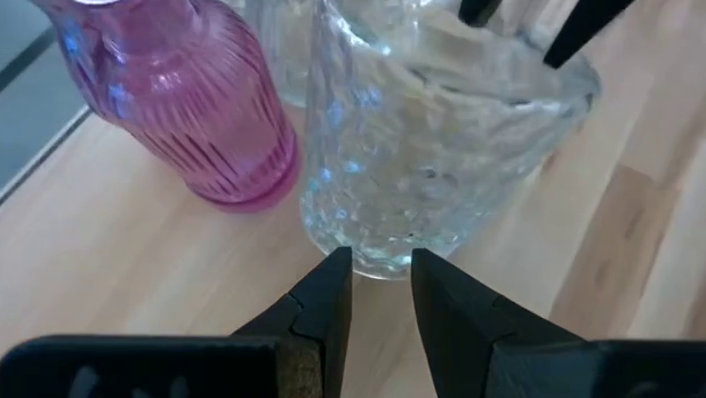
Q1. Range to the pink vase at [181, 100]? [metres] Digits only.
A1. 0.128

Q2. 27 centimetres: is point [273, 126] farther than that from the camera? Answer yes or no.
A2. No

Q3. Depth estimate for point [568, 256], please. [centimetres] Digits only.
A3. 23.9

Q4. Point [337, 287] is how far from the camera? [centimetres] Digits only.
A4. 7.8

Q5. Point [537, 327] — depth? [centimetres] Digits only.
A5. 6.2

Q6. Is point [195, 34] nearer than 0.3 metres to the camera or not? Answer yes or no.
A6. Yes

